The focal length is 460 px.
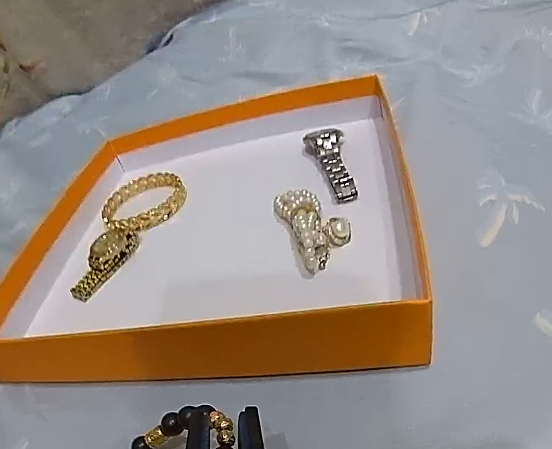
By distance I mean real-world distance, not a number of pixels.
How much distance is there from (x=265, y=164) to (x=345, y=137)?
55mm

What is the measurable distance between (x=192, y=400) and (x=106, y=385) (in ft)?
0.146

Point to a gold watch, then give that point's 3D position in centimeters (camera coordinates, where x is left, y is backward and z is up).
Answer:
(107, 258), at (9.3, -24.3, -1.7)

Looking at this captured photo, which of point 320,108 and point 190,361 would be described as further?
point 320,108

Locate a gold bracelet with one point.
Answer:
[148,199]

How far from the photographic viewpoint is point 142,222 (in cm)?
27.1

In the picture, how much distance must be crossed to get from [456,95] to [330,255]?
182 mm

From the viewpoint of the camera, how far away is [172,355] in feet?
0.524

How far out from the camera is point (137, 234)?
0.269 meters

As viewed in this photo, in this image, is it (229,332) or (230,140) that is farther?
(230,140)

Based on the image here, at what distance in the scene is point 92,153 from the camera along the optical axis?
0.410 meters

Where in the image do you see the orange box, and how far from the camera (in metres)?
(208, 348), 0.155 metres

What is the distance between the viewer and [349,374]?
154 millimetres

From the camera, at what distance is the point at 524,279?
167 mm

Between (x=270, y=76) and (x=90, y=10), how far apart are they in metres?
0.269

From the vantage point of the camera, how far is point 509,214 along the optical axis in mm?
200

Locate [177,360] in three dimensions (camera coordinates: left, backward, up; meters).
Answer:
(0.036, -0.161, -0.049)

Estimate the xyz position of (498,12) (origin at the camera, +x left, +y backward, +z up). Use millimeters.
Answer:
(-205, -359, 202)

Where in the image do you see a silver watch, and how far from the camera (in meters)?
(335, 169), 0.253 meters

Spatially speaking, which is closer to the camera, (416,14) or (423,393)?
(423,393)

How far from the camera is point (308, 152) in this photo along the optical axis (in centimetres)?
29.2
